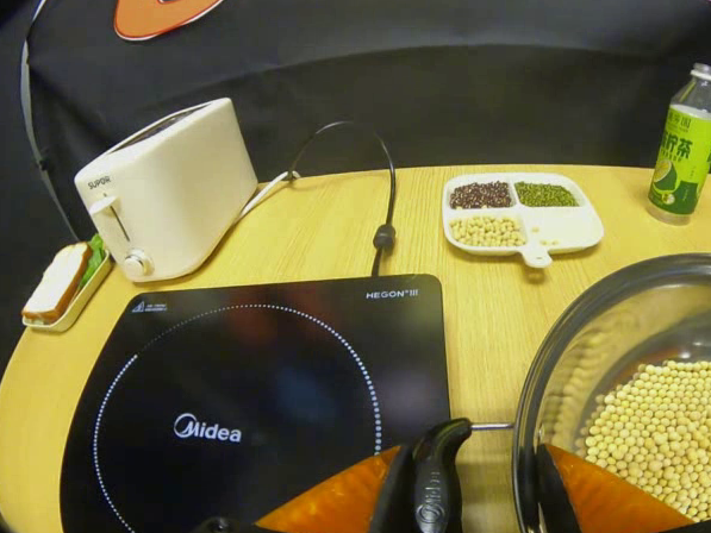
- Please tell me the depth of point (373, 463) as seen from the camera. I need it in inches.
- about 5.0 in
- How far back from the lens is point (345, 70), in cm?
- about 51.6 cm
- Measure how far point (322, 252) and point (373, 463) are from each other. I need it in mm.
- about 263 mm
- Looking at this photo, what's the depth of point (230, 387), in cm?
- about 20.5 cm
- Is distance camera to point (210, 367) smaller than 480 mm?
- yes
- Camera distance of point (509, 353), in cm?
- about 22.5 cm
